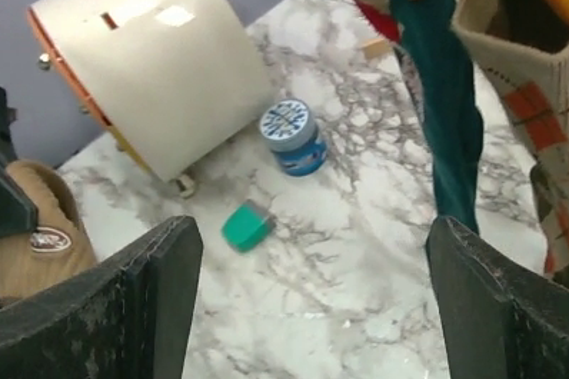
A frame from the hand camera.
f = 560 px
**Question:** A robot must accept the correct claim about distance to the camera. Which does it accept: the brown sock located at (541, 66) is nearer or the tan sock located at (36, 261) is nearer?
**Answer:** the brown sock is nearer

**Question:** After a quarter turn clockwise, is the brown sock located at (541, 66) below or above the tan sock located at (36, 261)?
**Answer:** below

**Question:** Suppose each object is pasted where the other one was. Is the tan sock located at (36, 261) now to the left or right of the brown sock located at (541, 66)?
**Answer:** right

